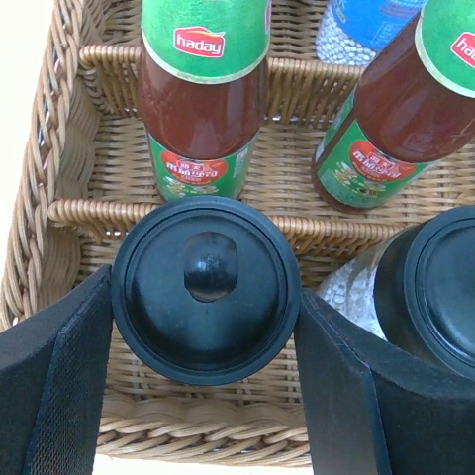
The TCP must translate sideways to align with the wicker tray seen at [233, 425], by 0.8 cm right.
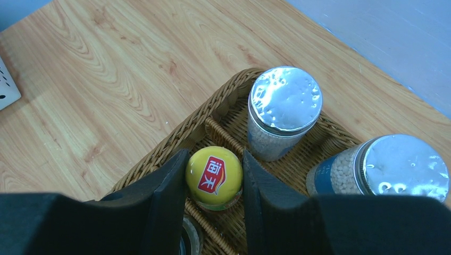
The TCP must translate sideways to align with the silver-lidded shaker seen at [285, 95], by 5.5 cm right.
